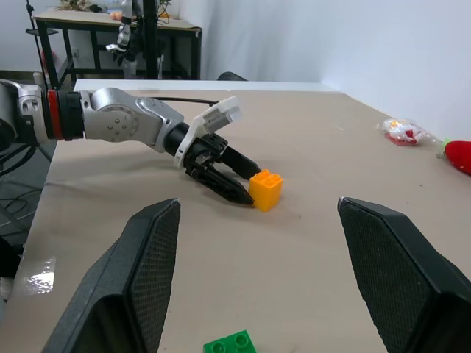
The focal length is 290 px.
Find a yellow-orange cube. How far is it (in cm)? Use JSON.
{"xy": [266, 184], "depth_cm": 34.4}
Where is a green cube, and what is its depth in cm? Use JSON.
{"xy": [238, 342], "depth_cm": 18.6}
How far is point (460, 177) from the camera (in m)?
0.501
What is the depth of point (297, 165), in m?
0.467
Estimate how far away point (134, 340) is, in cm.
6.4
